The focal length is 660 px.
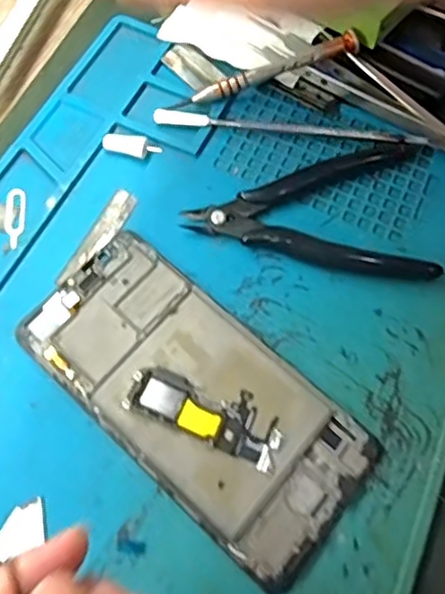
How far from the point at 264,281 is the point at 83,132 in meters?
0.124

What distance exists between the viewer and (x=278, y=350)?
0.305 meters

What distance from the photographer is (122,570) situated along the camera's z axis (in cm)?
27.1

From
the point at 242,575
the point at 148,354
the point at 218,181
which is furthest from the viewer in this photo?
the point at 218,181

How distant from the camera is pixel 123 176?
1.096 ft

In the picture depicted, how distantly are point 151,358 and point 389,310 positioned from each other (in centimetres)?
11.1

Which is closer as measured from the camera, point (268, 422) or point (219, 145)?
point (268, 422)

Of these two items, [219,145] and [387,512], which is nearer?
[387,512]

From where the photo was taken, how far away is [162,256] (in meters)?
0.316

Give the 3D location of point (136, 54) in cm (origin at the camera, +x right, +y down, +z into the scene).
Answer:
(-4.9, -13.7, 35.9)

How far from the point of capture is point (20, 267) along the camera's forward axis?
316 millimetres

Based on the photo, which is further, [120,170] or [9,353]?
[120,170]

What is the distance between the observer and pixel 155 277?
12.30 inches

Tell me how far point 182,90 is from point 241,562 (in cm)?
23.0

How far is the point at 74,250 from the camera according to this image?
32.1 cm

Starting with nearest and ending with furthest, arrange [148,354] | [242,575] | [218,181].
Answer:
[242,575] < [148,354] < [218,181]

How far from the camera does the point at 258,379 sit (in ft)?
0.975

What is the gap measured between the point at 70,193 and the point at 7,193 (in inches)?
1.23

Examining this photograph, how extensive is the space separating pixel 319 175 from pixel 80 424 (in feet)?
0.543

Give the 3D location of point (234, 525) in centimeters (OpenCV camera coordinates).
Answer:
(0.4, 8.6, 27.6)

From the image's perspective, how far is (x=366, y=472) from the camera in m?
0.286

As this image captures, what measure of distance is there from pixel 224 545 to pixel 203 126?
19.6 centimetres

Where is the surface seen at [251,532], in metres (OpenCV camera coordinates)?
(0.011, 0.088, 0.276)
